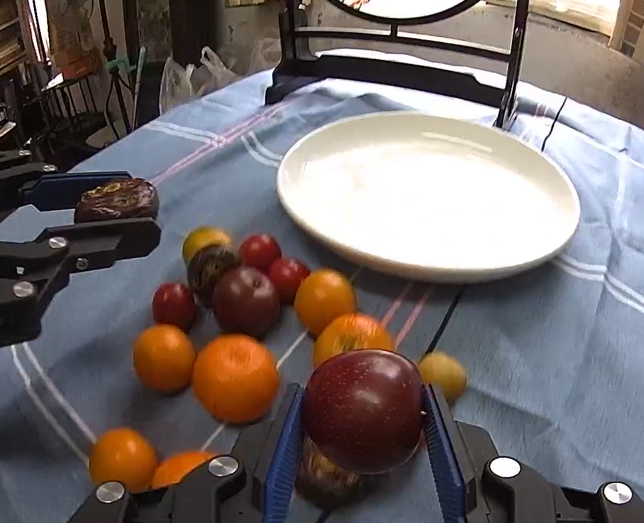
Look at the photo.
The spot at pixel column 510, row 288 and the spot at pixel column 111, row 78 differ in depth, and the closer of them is the spot at pixel column 510, row 288.
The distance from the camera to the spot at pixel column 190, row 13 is 52in.
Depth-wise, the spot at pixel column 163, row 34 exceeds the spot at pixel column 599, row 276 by 47in.
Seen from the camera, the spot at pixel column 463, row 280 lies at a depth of 9in.
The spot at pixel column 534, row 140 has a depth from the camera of 17in.
